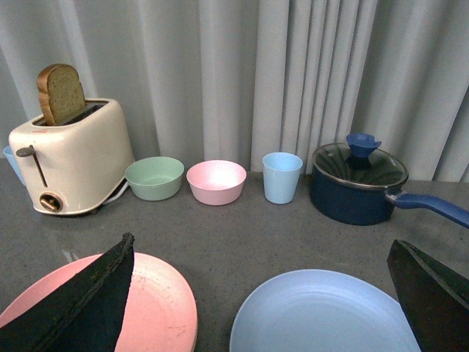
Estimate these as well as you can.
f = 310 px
Determine the left-right offset of the light blue plate at (x=314, y=315) from the fingertips. [inches] Number only. Positive means left. Answer: -3.7
Tool tip moves 5 in along its heading. Still short of the light blue plate at (x=314, y=315) afterwards? Yes or no? Answer: Yes.
